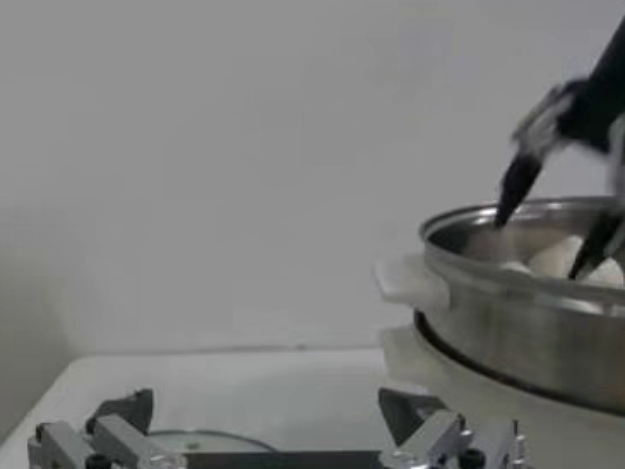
Question: whats closer to the camera the steamer located at (610, 350) or pixel (401, 182)
Answer: the steamer located at (610, 350)

Question: Give me the depth of pixel (420, 106). A rough figure will do. Say it as you would aloud.
Answer: seventy-one centimetres

Question: How far is pixel (403, 249) from me, looking through this camera? A rough figure will do. Say it as you would aloud.
Answer: seventy-five centimetres

Question: Find the distance between pixel (173, 389) and the steamer located at (610, 350). A rough figure will do. Say it as you would aloud.
Answer: forty-nine centimetres

Question: Tell me the distance from the viewpoint to pixel (572, 168). A rough figure will do. Say it as you would aloud.
Answer: seventy-four centimetres

Question: What's the front-to-back distance from pixel (173, 389) to pixel (262, 332), relative to the camera? A rough figure will do. Say it as you would aloud.
Answer: eleven centimetres

